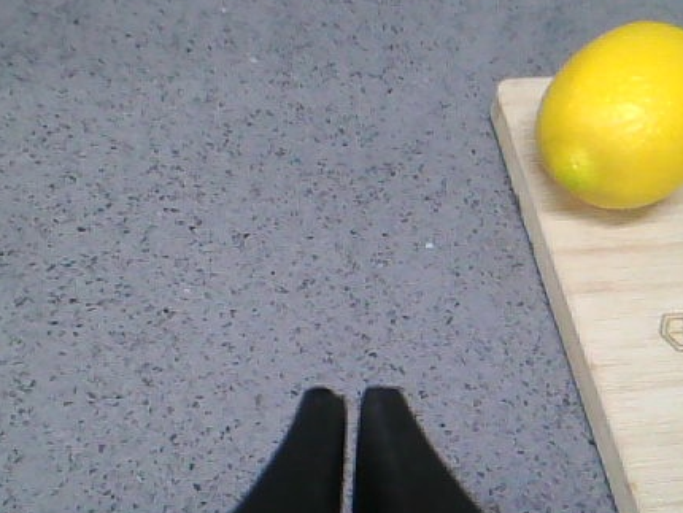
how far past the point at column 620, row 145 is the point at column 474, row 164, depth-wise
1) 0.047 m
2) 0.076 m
2) 0.076 m

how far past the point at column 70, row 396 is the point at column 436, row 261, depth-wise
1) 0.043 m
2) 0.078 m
1) 0.043 m

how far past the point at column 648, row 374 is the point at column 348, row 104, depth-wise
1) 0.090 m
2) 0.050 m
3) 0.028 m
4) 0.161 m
1) 0.090 m

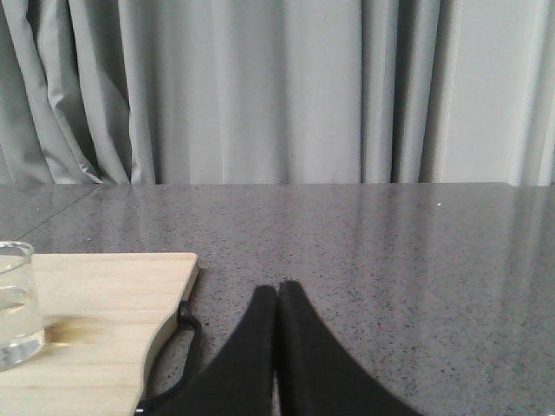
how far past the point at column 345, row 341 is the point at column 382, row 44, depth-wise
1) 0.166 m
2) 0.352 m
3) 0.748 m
2) 0.352 m

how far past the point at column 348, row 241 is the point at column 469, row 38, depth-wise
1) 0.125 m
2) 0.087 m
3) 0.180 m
3) 0.180 m

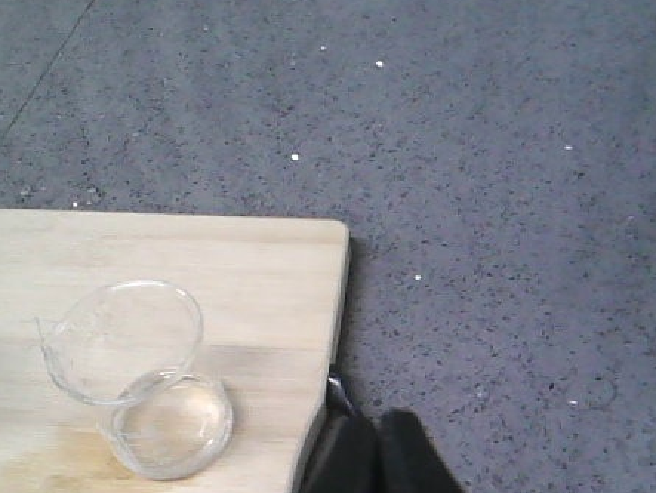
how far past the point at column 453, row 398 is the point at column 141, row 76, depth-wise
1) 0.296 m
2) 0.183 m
2) 0.183 m

